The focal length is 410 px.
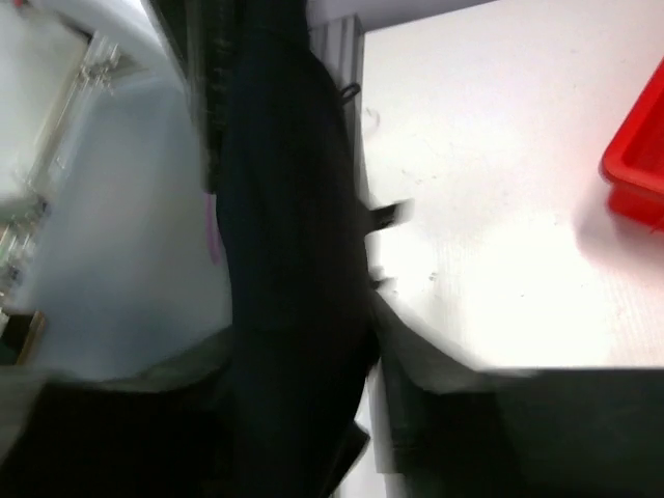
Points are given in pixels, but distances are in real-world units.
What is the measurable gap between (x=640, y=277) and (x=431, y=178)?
217 mm

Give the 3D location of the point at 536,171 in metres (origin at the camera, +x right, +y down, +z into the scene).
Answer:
(0.203, -0.078, 0.419)

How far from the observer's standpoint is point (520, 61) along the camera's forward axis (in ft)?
1.598

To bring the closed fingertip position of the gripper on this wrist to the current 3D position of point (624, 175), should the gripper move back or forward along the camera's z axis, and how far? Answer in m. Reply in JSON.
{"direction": "forward", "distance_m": 0.160}

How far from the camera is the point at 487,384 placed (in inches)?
1.30

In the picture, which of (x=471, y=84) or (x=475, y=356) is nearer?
(x=475, y=356)

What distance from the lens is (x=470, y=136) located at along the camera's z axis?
1.523 ft

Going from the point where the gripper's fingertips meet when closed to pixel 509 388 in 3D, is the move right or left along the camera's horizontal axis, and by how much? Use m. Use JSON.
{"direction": "right", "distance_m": 0.019}

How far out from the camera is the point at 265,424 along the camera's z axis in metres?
0.073

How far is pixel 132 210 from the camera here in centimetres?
59.7

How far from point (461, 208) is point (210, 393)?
15.90 inches

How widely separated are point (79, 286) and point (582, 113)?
2.189ft

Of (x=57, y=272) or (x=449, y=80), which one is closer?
(x=449, y=80)

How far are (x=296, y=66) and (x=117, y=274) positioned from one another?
562 millimetres

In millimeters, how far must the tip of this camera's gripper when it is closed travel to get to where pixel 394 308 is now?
267

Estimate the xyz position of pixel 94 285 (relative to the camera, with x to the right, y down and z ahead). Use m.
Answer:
(-0.337, 0.053, 0.555)

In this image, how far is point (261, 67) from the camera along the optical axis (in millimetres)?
74

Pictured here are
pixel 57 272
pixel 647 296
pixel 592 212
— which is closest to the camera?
pixel 647 296

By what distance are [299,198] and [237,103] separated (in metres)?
0.021

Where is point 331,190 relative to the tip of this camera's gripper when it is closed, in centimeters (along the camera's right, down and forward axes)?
(0.4, -3.0, -6.7)

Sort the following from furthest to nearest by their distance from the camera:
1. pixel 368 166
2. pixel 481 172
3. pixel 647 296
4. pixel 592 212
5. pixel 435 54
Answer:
1. pixel 435 54
2. pixel 368 166
3. pixel 481 172
4. pixel 592 212
5. pixel 647 296

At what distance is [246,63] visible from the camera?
74 mm

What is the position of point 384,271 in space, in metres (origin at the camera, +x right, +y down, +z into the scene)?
(0.046, 0.025, 0.427)

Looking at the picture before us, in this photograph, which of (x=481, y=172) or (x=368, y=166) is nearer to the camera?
(x=481, y=172)

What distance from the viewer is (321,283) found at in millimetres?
80

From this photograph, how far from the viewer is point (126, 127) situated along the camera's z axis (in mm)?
696

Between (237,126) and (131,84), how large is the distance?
818mm
